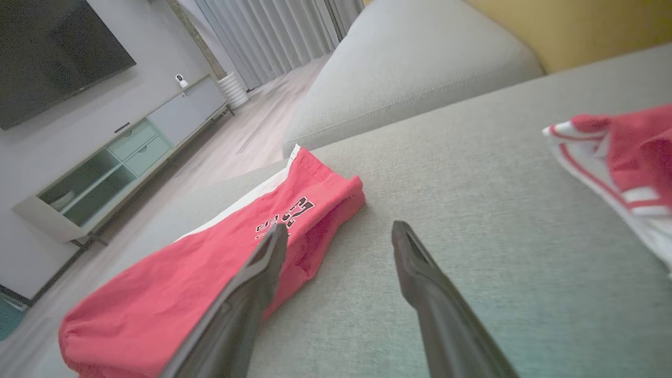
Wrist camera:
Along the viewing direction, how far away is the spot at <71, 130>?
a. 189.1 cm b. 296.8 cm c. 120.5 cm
a. 189.1 cm
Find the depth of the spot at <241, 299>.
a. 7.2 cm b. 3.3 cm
a. 7.2 cm
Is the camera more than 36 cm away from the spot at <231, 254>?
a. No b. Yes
a. No
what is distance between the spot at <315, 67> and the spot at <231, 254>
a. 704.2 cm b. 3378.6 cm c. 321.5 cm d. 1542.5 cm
c. 321.5 cm
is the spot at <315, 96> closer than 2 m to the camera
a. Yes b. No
a. Yes
